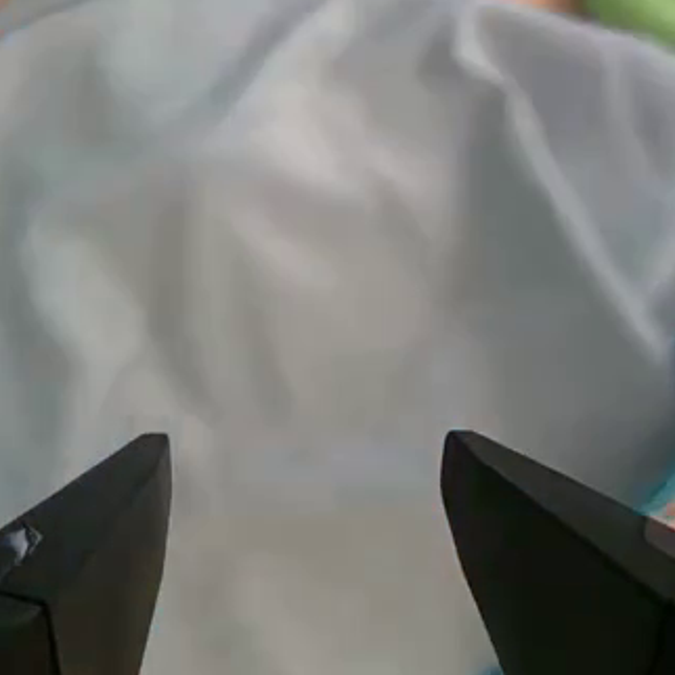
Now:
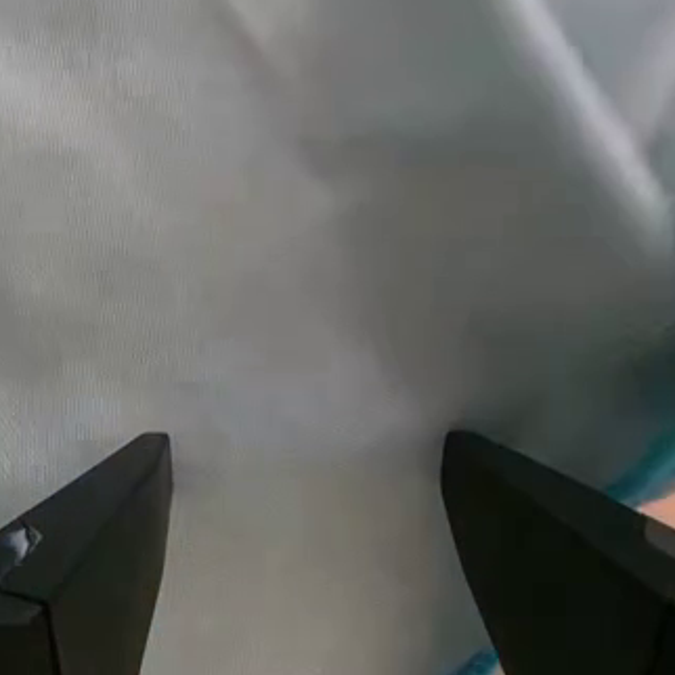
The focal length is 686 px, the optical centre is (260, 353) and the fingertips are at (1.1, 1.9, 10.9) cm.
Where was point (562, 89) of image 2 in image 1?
[597, 269]
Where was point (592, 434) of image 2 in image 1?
[605, 482]
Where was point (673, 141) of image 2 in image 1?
[669, 309]
